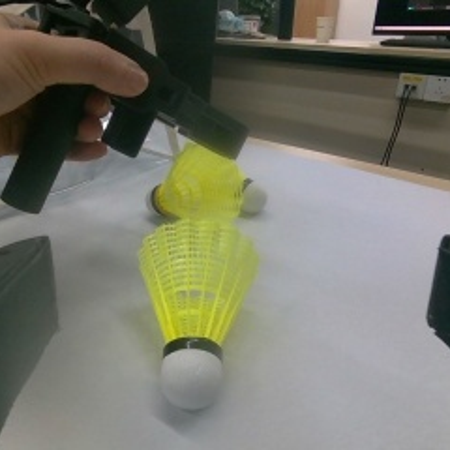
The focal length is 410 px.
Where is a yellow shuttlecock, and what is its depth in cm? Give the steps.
Position in the image: (199, 257)
Edge pixels: (191, 220), (220, 382)
Apparent span = sqrt((220 - 191)^2 + (382 - 220)^2) = 165 px
Actual span ≈ 7.9 cm
Distance from the camera = focal length * actual span / apparent span = 410 * 7.9 / 165 = 19.6 cm
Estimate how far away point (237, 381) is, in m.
0.19
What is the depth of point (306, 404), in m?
0.18
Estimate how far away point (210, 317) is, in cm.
18.6
